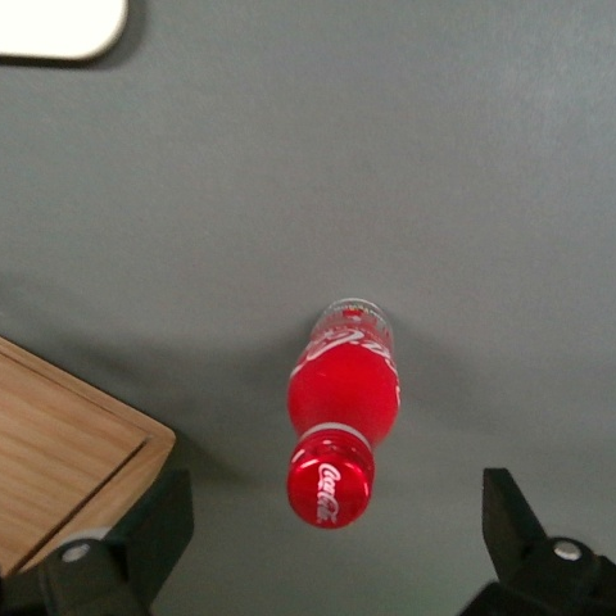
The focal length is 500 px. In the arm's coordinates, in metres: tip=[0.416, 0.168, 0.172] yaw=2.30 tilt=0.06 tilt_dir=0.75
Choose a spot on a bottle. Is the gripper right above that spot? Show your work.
Bottle: pixel (344, 384)
Going straight down, the gripper lands at: (331, 478)
Offset right in the image: about 0.003 m
Offset up in the image: about 0.012 m
Image right, in the arm's axes = (cos(yaw), sin(yaw)) = (cos(2.30), sin(2.30)) = (-0.666, 0.746)
Image up, in the arm's axes = (-sin(yaw), cos(yaw)) = (-0.746, -0.666)
Move = offset right * image right + offset up * image up = 0.003 * (-0.666, 0.746) + 0.012 * (-0.746, -0.666) = (-0.011, -0.006) m
Target = tip + move = (0.416, 0.168) + (-0.011, -0.006) = (0.405, 0.162) m
Length of the move = sqrt((-0.011)^2 + (-0.006)^2) = 0.013 m
Lined up (within 0.02 m)? 0.013 < 0.02, so yes
